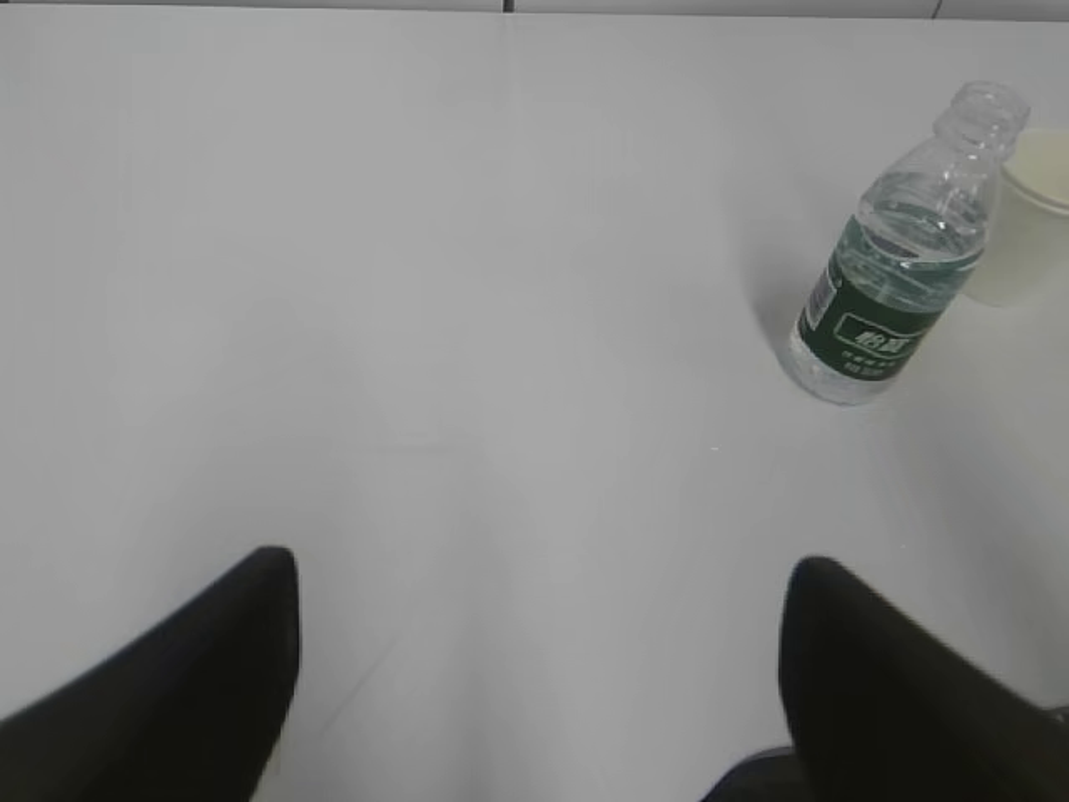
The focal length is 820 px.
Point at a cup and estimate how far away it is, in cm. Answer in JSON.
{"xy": [1029, 234], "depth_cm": 44.6}
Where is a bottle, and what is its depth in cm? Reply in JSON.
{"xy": [911, 246], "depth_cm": 35.7}
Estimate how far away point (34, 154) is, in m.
0.521
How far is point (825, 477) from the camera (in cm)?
40.8
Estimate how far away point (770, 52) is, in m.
0.655
